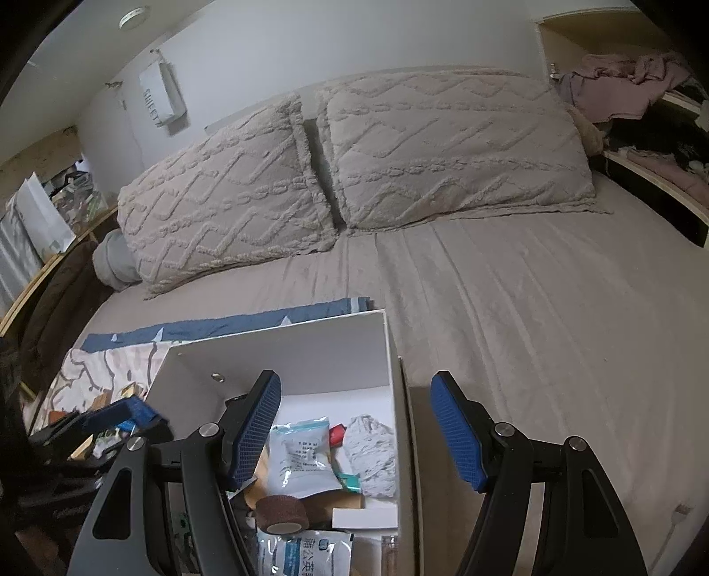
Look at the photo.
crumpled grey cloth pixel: (370, 448)
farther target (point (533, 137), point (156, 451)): Point (533, 137).
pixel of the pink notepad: Not in view.
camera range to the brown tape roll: 16 centimeters.
